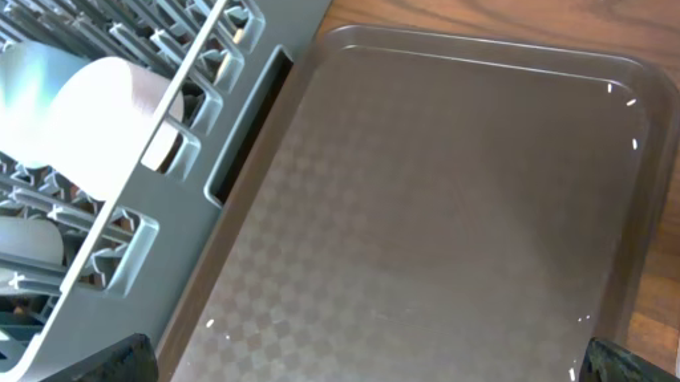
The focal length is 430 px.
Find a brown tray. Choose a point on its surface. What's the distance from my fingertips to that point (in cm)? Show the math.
Where the fingertips would meet: at (361, 375), depth ≈ 9.5 cm
Brown tray: at (429, 240), depth ≈ 31.1 cm
Ahead = object depth - fingertip depth = 31.1 - 9.5 = 21.6 cm
Right of the fingertips ≈ 4.8 cm
Down from the fingertips ≈ -1.8 cm
Distance = sqrt(ahead^2 + right^2 + down^2) = sqrt(21.6^2 + 4.8^2 + (-1.8)^2) = 22.2 cm
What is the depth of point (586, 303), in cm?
26.8
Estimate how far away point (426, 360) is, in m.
0.287
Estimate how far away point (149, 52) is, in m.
0.429
